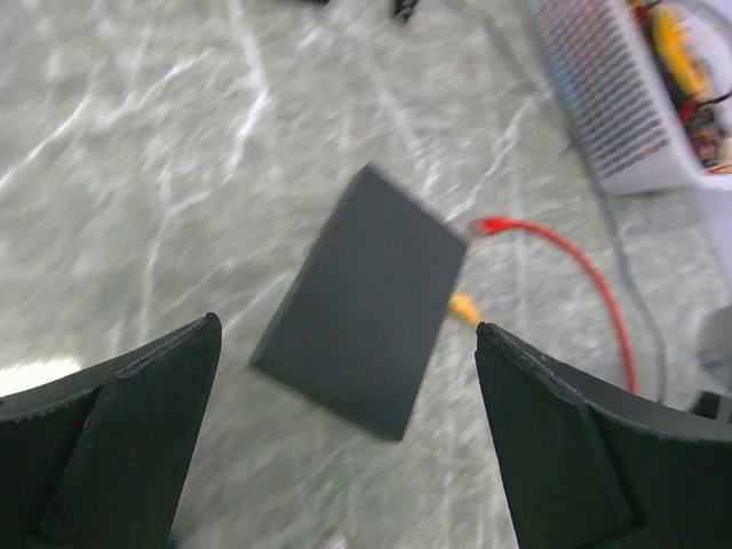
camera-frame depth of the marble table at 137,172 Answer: 10.1 inches
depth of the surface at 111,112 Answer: 10.2 inches
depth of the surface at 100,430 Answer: 3.3 inches
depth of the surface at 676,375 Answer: 18.9 inches
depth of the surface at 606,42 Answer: 17.6 inches
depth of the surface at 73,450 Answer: 3.0 inches
